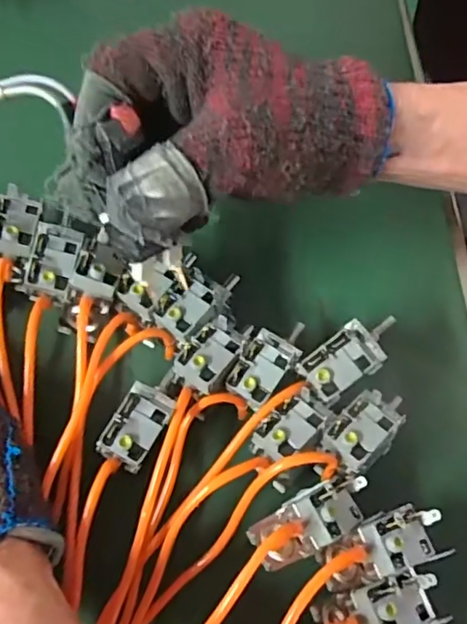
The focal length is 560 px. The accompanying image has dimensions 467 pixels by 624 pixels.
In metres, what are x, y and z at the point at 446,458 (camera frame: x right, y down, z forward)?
(0.119, 0.082, 0.312)

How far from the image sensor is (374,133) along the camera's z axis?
0.258 m

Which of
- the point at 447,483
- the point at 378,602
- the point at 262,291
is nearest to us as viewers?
the point at 378,602

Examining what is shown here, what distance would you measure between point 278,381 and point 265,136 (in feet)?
0.383

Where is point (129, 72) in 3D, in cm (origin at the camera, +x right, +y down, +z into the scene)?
(-4.5, -10.2, 24.4)

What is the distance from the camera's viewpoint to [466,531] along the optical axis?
0.296 meters

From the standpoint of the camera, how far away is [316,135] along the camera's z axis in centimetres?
24.7

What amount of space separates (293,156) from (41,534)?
19.8 centimetres

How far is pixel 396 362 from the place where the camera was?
33.2 cm

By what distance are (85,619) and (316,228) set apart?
0.260 metres

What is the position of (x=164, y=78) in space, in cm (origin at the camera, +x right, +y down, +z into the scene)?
(-3.0, -10.0, 24.5)

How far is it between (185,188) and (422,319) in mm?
179

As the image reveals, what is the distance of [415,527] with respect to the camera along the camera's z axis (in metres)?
0.253

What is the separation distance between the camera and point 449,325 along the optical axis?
13.34 inches

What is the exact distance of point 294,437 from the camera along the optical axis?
0.265m

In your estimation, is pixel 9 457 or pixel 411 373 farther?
pixel 411 373

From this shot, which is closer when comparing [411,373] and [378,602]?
[378,602]

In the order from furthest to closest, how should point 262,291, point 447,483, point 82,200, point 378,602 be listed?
point 262,291 > point 447,483 > point 82,200 > point 378,602

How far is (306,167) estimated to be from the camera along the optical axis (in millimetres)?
251

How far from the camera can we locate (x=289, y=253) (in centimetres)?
36.0

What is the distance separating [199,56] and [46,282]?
0.453 feet

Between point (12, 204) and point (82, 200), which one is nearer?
point (82, 200)
